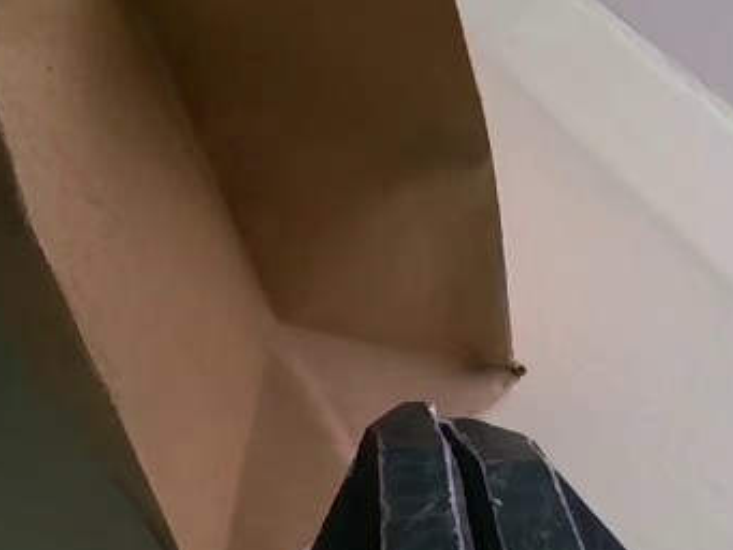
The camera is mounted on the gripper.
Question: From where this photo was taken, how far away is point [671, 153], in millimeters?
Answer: about 277 mm

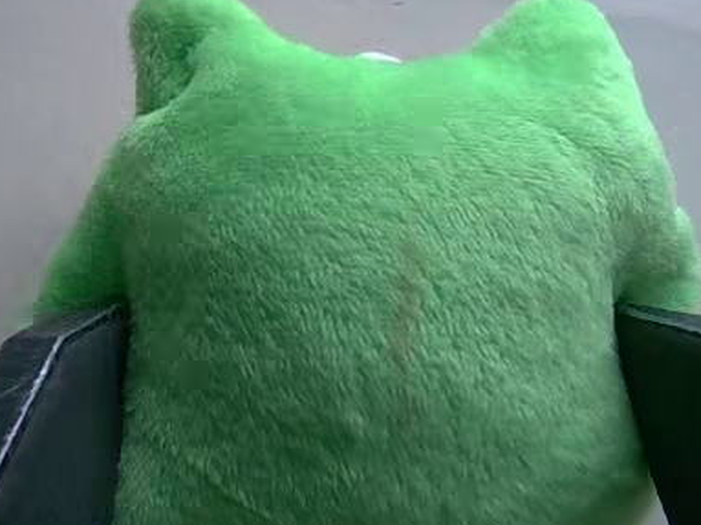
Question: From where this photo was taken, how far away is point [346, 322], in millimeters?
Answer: about 78 mm

